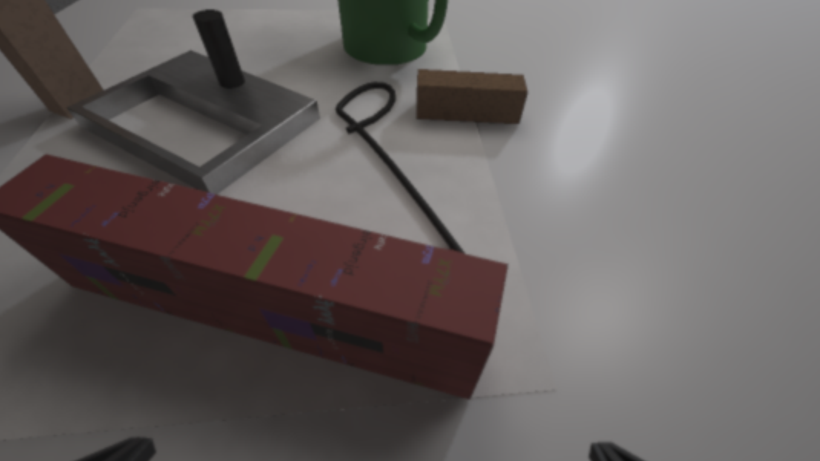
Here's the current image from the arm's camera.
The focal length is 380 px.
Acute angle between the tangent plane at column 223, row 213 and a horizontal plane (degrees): 0
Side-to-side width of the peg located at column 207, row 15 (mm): 18
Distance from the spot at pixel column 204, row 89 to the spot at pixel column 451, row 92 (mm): 173
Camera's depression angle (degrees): 48
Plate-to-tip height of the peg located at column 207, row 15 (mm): 43
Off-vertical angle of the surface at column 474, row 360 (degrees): 0
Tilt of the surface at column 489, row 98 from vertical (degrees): 1
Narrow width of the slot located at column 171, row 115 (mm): 49
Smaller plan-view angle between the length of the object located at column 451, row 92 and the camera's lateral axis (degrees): 3
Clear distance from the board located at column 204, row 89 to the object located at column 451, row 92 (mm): 69
